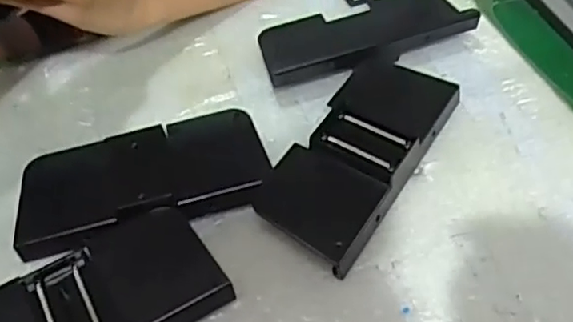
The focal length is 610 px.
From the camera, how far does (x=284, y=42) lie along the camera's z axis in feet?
1.59

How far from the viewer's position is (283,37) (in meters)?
0.49

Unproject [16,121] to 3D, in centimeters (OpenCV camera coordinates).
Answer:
(-20.9, -3.1, 47.0)

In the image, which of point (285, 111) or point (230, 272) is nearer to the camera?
point (230, 272)

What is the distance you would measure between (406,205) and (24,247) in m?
0.24

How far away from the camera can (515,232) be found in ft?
1.20

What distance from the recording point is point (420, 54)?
1.561 feet

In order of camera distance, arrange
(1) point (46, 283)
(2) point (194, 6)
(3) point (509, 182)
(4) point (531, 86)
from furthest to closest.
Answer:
(2) point (194, 6), (4) point (531, 86), (3) point (509, 182), (1) point (46, 283)

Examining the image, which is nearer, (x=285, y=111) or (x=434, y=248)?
(x=434, y=248)

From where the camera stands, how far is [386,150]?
1.263 ft

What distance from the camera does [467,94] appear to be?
44.1 cm

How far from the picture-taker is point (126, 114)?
460 mm

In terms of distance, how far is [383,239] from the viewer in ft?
1.22

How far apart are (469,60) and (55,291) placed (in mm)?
333

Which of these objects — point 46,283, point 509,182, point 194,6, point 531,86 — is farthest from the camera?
point 194,6

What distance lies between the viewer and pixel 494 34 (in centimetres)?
48.3

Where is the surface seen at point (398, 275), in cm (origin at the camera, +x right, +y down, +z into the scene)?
(6.5, 6.7, 35.6)

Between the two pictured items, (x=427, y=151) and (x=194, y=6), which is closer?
(x=427, y=151)

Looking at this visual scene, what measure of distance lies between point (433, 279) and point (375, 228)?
0.04 metres

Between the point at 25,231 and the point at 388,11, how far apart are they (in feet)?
1.05

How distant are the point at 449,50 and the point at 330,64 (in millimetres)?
98

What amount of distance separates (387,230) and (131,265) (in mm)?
155

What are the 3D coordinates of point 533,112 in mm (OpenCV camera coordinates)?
(174, -34, 426)
